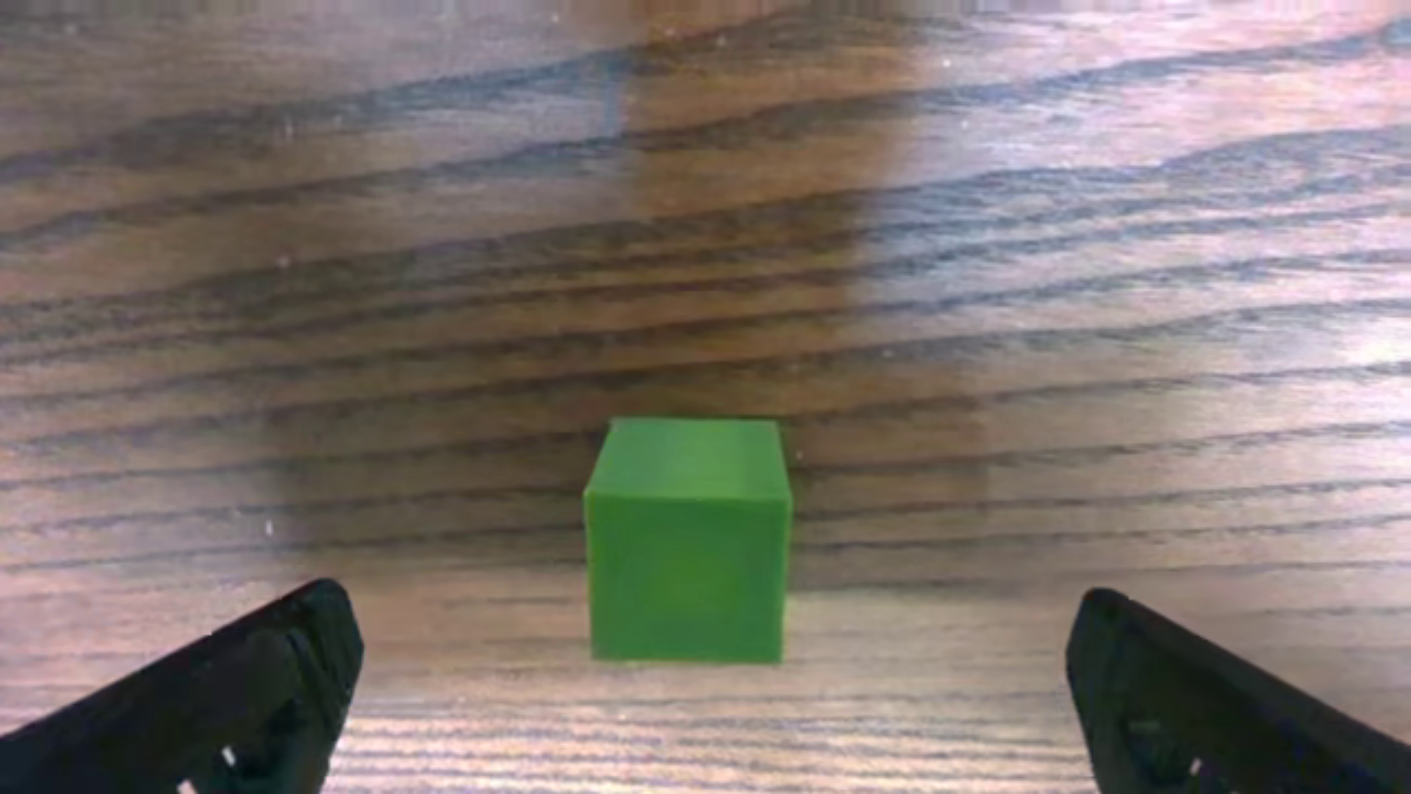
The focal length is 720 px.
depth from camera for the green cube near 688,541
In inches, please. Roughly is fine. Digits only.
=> 4
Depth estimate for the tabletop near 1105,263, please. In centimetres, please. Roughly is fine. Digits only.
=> 10
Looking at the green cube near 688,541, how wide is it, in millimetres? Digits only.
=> 25
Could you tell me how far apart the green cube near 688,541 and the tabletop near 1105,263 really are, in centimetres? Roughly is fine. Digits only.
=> 7
